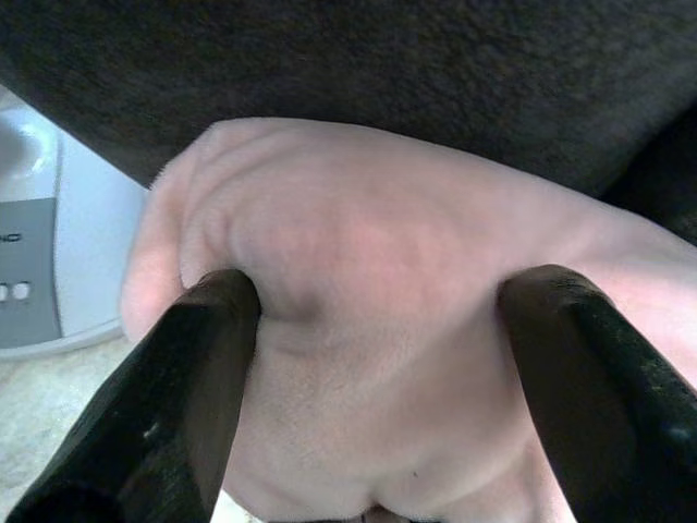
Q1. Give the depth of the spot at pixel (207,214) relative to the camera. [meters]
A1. 0.096

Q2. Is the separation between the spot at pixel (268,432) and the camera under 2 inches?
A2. No.

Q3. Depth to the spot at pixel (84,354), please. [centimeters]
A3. 37.5

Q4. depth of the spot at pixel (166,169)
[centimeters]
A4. 12.0

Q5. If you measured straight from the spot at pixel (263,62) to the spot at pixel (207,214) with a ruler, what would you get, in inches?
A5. 1.5

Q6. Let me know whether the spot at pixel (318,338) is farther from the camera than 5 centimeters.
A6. Yes.

